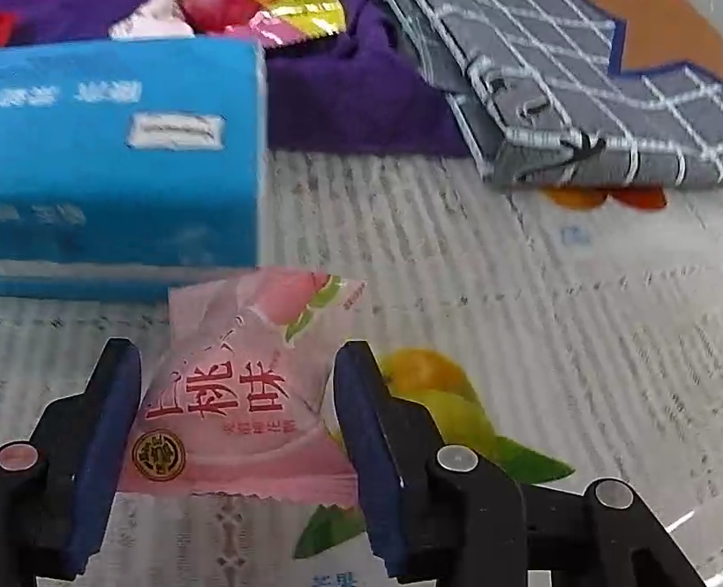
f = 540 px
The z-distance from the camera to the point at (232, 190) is 5.3 inches.
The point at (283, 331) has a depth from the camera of 4.8 inches.
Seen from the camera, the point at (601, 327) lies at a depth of 7.7 inches.
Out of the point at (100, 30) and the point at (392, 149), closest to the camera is the point at (392, 149).
